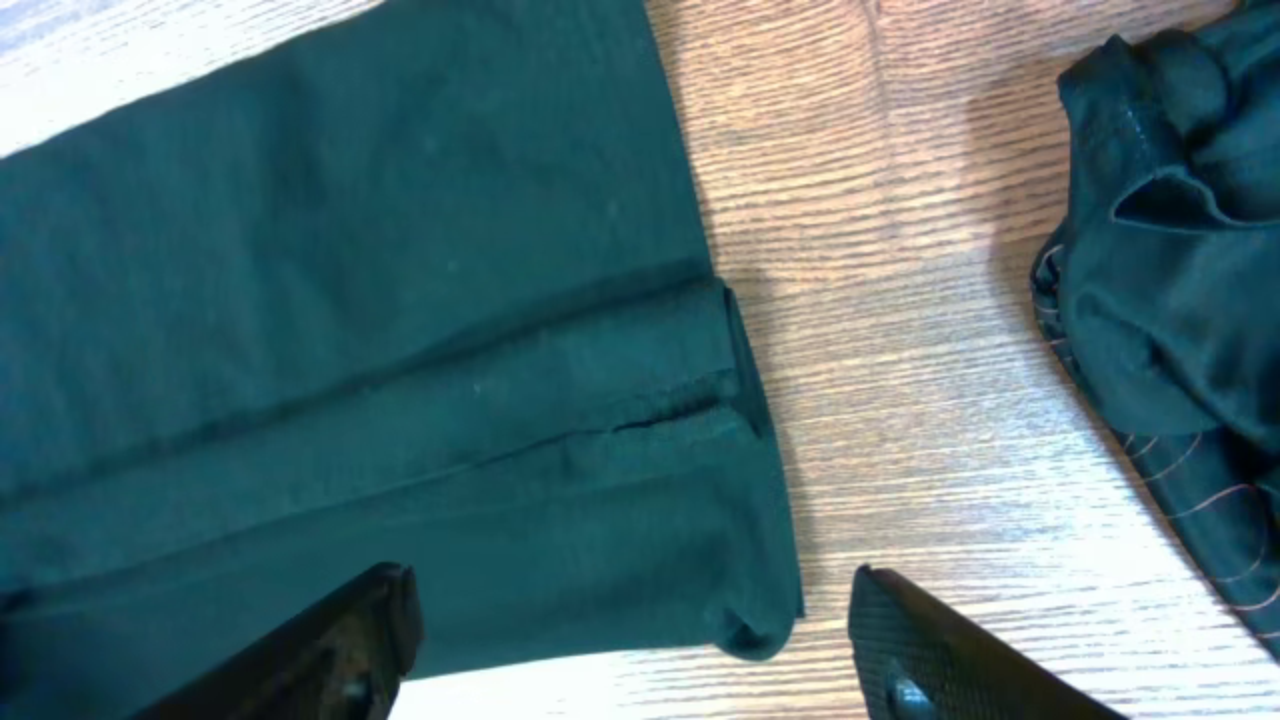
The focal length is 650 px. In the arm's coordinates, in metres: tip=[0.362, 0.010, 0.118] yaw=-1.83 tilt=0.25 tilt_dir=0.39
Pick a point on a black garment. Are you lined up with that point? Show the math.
Black garment: pixel (1157, 263)
Where the gripper would land: (693, 381)
Gap right in the picture ≈ 0.120 m
Gap up in the picture ≈ 0.043 m
Picture right, in the arm's axes = (cos(yaw), sin(yaw)) = (cos(-1.83), sin(-1.83)) = (-0.256, -0.967)
Picture up, in the arm's axes = (-sin(yaw), cos(yaw)) = (0.967, -0.256)
Move = gap right · picture right + gap up · picture up = 0.120 · (-0.256, -0.967) + 0.043 · (0.967, -0.256) = (0.011, -0.127) m
Target = tip + move = (0.362, 0.010) + (0.011, -0.127) = (0.373, -0.117) m
Length of the move = √(0.011² + (-0.127)²) = 0.127 m
Lined up (within 0.02 m)? 0.127 ≥ 0.02, so no
